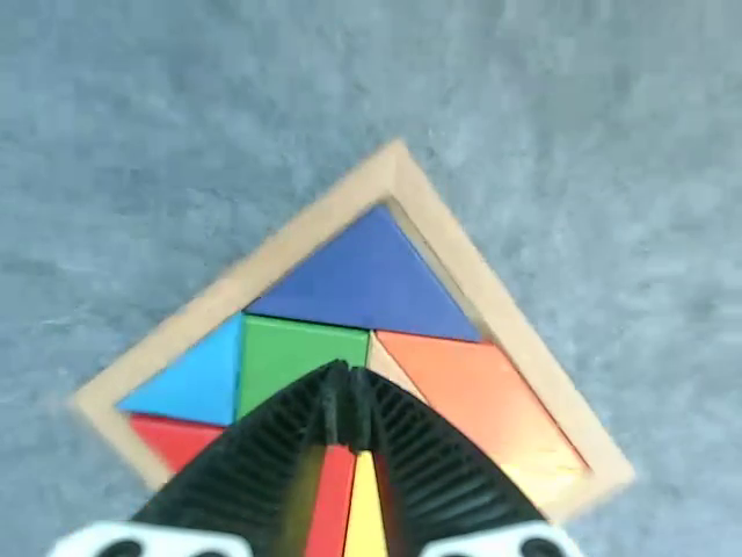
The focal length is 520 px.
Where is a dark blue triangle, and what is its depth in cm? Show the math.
Pixel: (366, 279)
Edges: (363, 327), (376, 206)
Span in pixels = √((376 - 363)² + (327 - 206)²) = 122 px
Physical span ≈ 3.5 cm
Distance from the camera = focal length × physical span / span in pixels = 520 × 3.5 / 122 = 14.9 cm
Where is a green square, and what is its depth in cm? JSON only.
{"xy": [282, 348], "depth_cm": 15.0}
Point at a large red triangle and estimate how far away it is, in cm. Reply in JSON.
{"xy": [174, 440], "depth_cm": 15.7}
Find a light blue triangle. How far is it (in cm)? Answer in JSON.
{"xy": [194, 389], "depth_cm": 15.3}
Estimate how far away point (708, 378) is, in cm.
16.0
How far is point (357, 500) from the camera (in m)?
0.16
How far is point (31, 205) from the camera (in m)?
0.15
